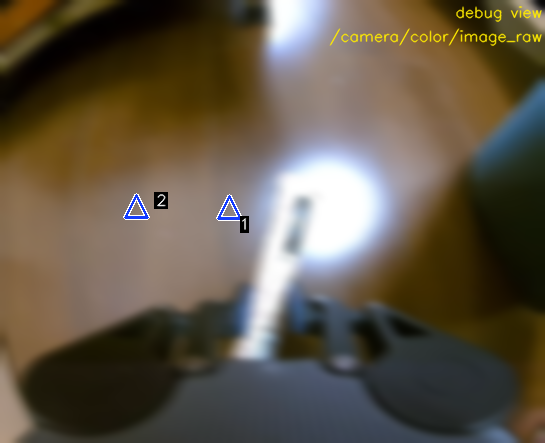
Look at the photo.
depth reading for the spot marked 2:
7.5 inches
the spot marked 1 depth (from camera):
7.5 inches
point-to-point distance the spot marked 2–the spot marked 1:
3.2 inches
